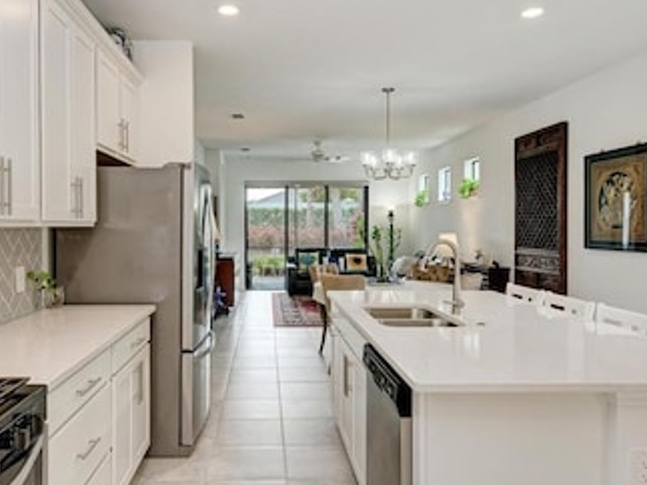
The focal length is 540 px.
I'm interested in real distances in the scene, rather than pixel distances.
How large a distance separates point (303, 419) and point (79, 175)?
2277 mm

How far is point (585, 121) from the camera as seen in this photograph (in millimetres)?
5204

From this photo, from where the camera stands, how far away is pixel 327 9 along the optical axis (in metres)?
3.30

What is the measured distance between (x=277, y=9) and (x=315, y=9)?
24cm

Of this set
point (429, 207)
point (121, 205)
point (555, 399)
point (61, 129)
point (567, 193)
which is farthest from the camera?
point (429, 207)

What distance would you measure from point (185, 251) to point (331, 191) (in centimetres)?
867

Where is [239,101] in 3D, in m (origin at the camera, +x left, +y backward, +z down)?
(0.95, -5.82, -1.56)

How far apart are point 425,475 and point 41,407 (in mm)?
1175

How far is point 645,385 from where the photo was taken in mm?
1682

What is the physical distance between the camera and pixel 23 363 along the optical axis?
5.79 ft

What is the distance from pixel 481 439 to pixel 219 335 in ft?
17.2

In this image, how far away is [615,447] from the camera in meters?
1.75

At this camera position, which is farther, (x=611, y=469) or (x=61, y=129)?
(x=61, y=129)

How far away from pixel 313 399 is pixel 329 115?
3.75 m

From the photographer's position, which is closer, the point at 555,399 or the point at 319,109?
the point at 555,399

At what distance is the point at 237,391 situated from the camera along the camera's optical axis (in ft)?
14.6

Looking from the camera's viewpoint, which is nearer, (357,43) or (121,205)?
(121,205)

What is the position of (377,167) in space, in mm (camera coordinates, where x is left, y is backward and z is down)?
(-672, -7147, -1002)

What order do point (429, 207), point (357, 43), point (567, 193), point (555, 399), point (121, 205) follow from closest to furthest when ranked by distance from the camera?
point (555, 399)
point (121, 205)
point (357, 43)
point (567, 193)
point (429, 207)

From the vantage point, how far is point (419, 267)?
807cm

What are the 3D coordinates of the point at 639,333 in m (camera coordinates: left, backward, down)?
(-1.32, -2.44, 0.38)

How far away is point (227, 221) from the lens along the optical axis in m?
11.1

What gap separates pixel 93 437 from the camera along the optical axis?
2046mm
